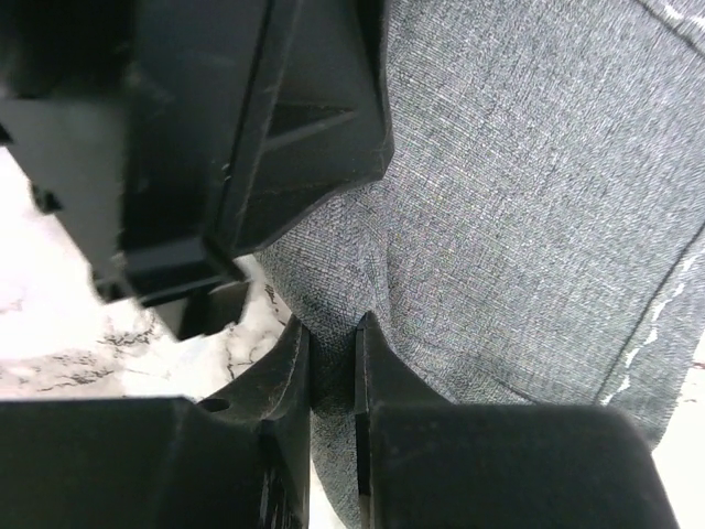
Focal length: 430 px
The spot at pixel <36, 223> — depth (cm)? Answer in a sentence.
The spot at pixel <36, 223> lies at roughly 13.8 centimetres from the camera.

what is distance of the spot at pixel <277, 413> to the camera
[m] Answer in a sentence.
From the viewpoint of this photo, the spot at pixel <277, 413> is 0.069 metres away.

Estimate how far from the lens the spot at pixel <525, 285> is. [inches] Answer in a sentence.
In camera coordinates, the spot at pixel <525, 285> has a depth of 6.5 inches.

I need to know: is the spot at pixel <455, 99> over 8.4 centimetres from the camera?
Yes.

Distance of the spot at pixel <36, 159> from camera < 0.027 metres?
No.

